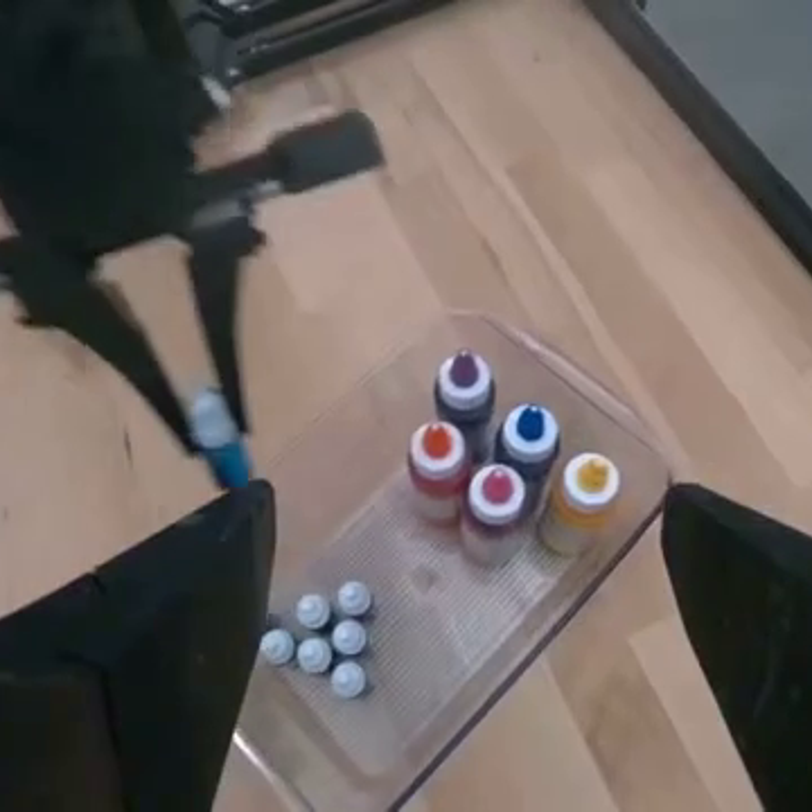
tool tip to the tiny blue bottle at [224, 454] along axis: 158 mm
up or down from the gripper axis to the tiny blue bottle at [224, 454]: down
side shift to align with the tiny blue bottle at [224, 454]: left by 81 mm
